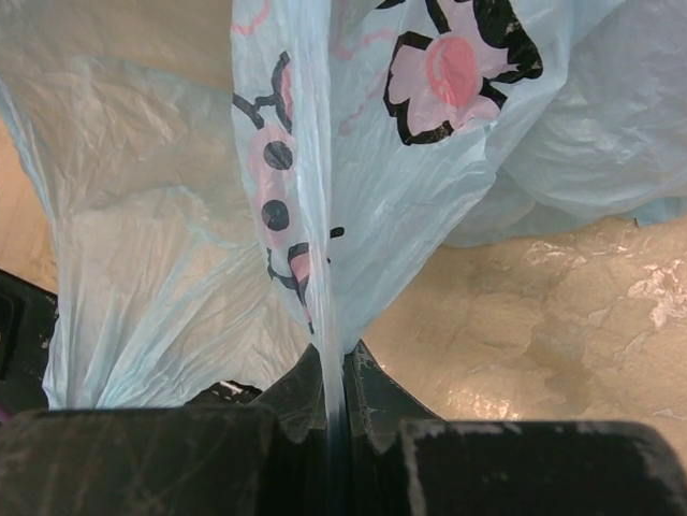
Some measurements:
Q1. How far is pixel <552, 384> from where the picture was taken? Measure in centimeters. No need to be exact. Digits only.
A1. 23

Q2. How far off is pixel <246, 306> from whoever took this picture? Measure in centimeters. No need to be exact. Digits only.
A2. 29

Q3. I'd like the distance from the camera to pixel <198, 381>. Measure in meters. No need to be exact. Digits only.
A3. 0.30

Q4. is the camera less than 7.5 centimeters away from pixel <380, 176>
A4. no

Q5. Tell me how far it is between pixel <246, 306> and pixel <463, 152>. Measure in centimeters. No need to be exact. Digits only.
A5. 20

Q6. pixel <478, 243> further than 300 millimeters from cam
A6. no

